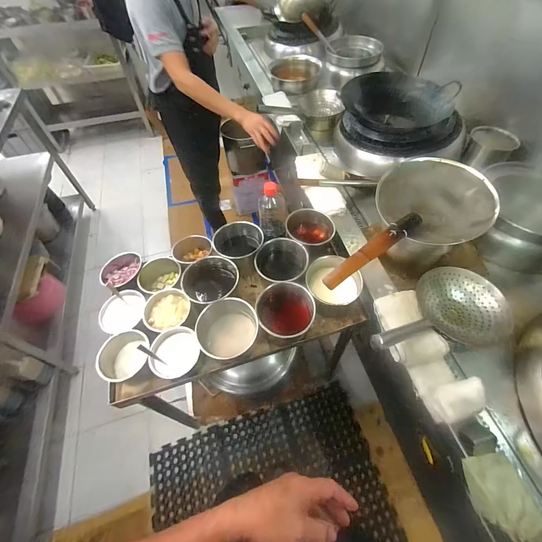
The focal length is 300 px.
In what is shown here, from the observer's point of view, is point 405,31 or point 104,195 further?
point 104,195

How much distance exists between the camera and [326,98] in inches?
50.71

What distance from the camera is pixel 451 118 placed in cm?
104.8

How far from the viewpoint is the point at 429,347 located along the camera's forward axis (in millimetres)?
705

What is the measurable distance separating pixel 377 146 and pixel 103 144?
2.118m

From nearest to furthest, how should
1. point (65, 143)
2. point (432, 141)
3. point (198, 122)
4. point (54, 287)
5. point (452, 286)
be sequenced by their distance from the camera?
1. point (452, 286)
2. point (432, 141)
3. point (198, 122)
4. point (54, 287)
5. point (65, 143)

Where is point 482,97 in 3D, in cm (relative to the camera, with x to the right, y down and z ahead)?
(86.6, -71.6, 111.1)

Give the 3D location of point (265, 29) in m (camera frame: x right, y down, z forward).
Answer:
(-0.032, -1.645, 1.851)

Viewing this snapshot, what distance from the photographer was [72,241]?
67.51 inches

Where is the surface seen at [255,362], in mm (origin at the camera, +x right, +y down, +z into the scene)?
(-52, 326, 1137)

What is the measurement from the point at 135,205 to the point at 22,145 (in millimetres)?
969

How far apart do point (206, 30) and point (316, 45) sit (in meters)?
0.849

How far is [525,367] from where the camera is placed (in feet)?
2.343

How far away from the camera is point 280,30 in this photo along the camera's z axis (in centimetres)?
165.3

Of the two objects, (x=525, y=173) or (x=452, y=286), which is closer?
(x=452, y=286)

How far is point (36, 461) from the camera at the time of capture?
1172 mm

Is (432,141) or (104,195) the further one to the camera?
(104,195)

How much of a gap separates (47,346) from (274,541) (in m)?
1.399

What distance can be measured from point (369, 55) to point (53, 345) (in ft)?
6.924

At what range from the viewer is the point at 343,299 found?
819 mm

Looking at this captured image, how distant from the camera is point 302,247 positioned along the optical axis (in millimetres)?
865

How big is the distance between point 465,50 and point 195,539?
1.761m

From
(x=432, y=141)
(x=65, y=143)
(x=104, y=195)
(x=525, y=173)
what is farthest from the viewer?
(x=65, y=143)
